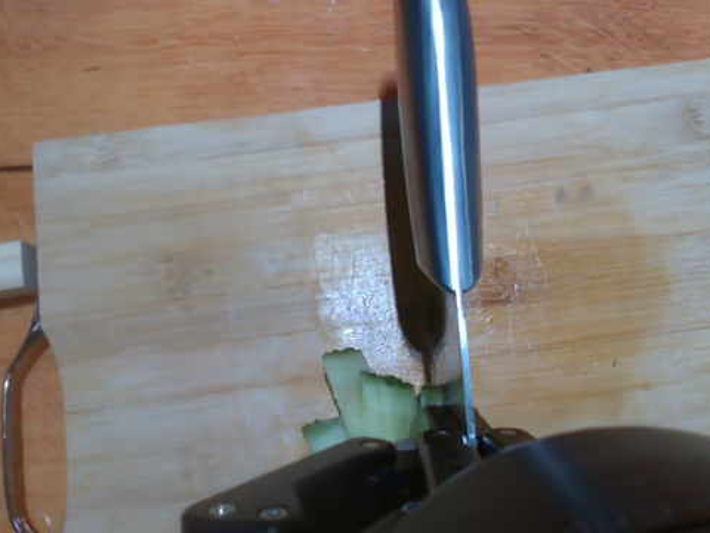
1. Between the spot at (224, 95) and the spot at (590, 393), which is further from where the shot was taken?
The spot at (224, 95).
